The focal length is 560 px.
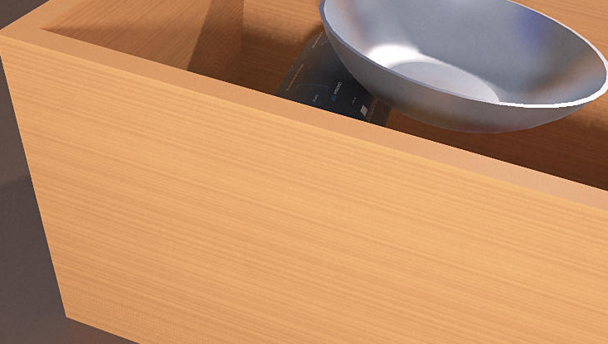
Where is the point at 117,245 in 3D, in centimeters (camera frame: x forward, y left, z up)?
(32.4, 10.8, -4.3)

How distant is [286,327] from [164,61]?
0.668 ft

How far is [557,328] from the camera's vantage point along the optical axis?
0.858 ft

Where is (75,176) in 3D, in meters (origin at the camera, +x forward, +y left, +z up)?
(0.297, 0.120, -0.003)

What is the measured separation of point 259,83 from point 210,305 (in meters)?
0.298

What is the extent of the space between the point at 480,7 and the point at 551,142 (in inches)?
6.52

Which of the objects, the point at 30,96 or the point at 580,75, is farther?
the point at 580,75

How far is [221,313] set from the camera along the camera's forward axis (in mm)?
335

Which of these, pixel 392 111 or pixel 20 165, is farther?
pixel 392 111

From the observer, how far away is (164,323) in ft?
1.187

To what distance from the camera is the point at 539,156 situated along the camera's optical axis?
0.535 meters

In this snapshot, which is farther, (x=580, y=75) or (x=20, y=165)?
(x=20, y=165)

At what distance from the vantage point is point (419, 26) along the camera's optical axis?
16.95 inches

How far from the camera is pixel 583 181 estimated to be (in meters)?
0.538

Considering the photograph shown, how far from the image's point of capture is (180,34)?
41.2cm

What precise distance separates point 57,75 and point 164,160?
6.1cm

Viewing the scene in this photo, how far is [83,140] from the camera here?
278 mm

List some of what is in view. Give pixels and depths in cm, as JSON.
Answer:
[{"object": "bowl", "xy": [460, 55], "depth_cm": 42.5}]
